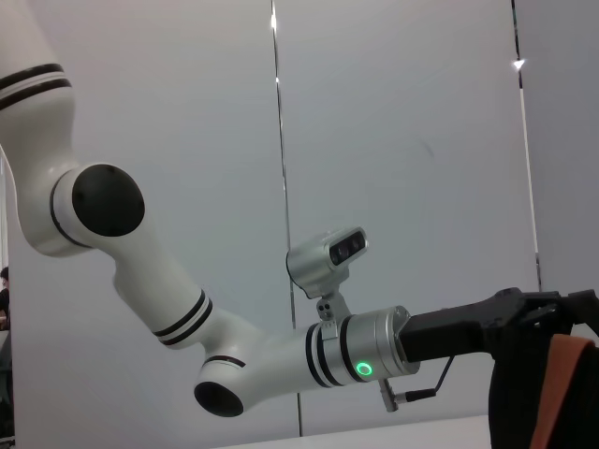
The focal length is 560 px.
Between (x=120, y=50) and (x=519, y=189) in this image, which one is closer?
(x=120, y=50)

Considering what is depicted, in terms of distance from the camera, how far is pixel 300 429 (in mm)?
835

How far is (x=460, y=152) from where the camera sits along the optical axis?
905 mm

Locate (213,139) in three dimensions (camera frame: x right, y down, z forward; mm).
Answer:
(-136, -127, 840)

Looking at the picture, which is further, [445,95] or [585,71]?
[445,95]

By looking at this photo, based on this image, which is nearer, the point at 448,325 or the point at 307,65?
the point at 448,325

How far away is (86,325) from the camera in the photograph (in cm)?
79.1

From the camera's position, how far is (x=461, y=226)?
0.897m

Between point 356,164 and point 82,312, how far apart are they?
0.451 metres

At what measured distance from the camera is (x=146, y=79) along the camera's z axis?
82.8 centimetres

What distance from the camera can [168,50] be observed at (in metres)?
0.836

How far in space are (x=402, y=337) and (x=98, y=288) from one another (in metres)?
0.499

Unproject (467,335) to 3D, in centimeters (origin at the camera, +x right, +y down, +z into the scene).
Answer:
(12.1, 8.2, 42.7)

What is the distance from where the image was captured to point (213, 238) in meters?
0.830

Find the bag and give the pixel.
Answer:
(519, 394)

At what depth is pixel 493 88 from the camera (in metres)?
0.921

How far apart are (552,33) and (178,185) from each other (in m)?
0.599

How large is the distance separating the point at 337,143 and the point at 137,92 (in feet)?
0.997
